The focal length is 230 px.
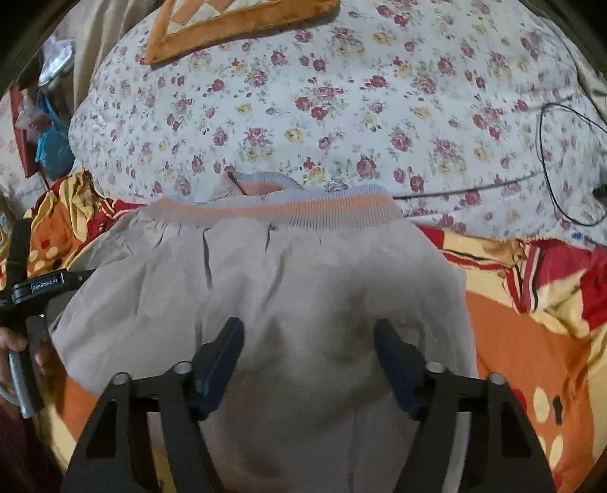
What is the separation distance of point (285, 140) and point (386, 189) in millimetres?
145

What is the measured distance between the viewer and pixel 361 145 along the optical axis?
10.41 inches

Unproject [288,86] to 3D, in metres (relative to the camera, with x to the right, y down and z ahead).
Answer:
(-0.027, -0.255, 0.275)

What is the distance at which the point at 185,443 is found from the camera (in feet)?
0.135

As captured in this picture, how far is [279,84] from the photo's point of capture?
0.907 ft

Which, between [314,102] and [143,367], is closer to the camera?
[143,367]

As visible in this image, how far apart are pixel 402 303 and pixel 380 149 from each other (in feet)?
0.666

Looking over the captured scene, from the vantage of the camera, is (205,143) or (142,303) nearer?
(142,303)

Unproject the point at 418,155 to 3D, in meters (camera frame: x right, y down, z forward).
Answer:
(0.140, -0.132, 0.250)

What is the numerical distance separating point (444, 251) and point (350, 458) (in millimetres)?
251

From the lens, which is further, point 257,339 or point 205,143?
point 205,143

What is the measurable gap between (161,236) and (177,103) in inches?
10.27

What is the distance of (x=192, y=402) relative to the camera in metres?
0.060

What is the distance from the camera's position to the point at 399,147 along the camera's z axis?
25.5 cm

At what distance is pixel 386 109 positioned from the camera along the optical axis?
251mm

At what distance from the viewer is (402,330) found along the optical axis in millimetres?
136

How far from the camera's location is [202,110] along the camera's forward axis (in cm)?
30.2
